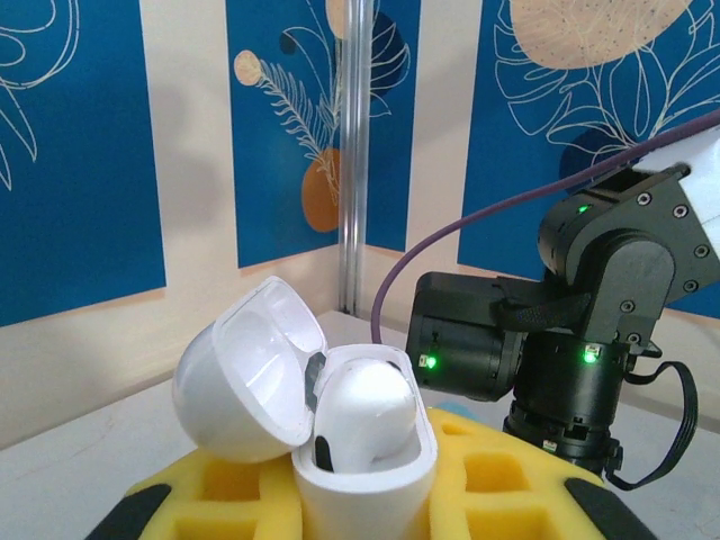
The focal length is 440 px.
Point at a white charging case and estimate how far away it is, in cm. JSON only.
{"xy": [366, 495], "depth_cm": 5.3}
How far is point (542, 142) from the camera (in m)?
0.673
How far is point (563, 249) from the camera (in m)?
0.231
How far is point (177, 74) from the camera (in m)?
0.584
